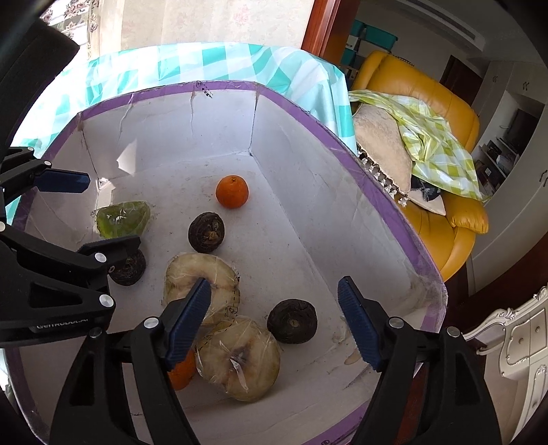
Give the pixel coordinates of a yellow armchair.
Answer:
[444,101]

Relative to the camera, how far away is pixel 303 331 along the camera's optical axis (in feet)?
0.497

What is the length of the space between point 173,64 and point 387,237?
1.806 ft

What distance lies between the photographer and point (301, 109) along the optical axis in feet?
0.608

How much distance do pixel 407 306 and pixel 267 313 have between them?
119 millimetres

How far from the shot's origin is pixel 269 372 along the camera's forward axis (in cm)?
12.4

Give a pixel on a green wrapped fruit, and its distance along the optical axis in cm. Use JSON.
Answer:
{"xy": [122, 218], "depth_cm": 15.0}

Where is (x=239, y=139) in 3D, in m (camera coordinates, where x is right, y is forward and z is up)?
(-0.052, 0.289, 0.129)

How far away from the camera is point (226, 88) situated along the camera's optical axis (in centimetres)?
22.3

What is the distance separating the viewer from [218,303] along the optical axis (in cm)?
14.8

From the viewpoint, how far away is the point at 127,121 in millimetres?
191

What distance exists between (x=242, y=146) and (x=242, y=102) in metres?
0.072

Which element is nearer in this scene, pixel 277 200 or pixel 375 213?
pixel 375 213

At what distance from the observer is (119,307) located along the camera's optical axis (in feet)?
0.481

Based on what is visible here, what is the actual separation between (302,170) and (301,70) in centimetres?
15.5

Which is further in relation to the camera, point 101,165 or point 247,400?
point 101,165

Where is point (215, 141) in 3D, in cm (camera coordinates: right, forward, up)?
(-8.5, 27.7, 12.3)

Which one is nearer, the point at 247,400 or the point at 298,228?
the point at 247,400

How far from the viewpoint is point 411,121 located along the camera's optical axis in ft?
2.016
